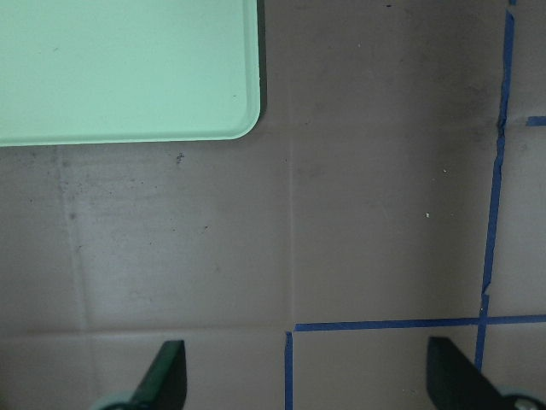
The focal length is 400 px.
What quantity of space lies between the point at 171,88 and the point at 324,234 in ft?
0.747

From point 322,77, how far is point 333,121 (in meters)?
0.047

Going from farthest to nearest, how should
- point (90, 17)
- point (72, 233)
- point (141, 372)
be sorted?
point (141, 372)
point (72, 233)
point (90, 17)

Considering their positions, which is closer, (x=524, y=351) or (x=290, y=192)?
(x=290, y=192)

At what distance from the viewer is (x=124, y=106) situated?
412 mm

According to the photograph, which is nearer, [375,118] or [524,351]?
[375,118]

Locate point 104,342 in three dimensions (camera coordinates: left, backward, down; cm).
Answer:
(20.2, -47.1, 16.3)

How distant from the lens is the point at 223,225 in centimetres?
44.4

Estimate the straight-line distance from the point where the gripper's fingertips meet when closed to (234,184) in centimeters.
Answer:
29.1

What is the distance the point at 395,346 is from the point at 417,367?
0.140 feet

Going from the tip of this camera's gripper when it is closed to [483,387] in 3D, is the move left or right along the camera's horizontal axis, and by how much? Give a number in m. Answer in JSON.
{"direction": "right", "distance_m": 0.047}

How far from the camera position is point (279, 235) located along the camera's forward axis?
448 mm

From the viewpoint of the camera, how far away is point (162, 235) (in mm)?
445

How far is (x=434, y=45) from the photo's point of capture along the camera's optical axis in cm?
40.8

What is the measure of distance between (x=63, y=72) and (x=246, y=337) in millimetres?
353

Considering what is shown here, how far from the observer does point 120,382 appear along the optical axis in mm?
483

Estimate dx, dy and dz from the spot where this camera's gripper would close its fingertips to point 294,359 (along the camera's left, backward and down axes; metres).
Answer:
(-0.013, -0.323, 0.129)

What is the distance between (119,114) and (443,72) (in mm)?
341

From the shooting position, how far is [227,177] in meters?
0.432

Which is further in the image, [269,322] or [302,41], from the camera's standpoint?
[269,322]

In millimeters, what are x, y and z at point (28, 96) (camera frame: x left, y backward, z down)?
(253, -406, -113)

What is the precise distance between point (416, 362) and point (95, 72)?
495 millimetres

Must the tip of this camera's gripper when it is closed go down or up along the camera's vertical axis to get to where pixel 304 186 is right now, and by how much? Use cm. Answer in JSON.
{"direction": "up", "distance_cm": 8.0}

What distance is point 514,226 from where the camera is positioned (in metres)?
0.453

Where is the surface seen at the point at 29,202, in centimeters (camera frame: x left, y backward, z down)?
(26.8, -43.2, -0.5)

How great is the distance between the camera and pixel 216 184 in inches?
17.07

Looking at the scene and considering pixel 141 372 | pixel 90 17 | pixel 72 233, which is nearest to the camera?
pixel 90 17
